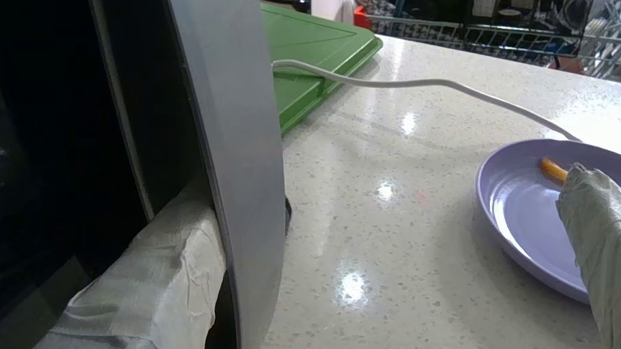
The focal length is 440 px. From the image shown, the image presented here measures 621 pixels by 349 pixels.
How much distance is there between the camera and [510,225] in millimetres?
330

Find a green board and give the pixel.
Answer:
[313, 54]

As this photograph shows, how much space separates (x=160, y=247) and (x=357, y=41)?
50.7 cm

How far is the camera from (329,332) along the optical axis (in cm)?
26.5

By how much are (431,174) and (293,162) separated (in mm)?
125

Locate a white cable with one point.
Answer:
(435, 82)

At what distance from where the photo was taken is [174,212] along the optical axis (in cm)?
10.7

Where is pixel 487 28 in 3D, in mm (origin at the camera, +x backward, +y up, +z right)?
(-927, 317, 384)

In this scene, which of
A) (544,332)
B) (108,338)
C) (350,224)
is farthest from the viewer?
(350,224)

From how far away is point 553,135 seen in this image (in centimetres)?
44.6

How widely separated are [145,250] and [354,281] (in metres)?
0.219

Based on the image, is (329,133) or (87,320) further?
(329,133)

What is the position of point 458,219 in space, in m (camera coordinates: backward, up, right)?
(-0.343, -0.037, 0.120)

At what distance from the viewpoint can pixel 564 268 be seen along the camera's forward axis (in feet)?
0.995

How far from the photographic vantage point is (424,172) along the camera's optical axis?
1.282 feet

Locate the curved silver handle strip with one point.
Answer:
(223, 123)

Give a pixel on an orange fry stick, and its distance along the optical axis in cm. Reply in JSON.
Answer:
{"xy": [552, 169], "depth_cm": 38.1}

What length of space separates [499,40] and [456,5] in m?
0.124

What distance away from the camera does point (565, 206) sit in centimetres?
11.8

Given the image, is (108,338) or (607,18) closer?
(108,338)

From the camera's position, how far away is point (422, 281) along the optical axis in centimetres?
29.5
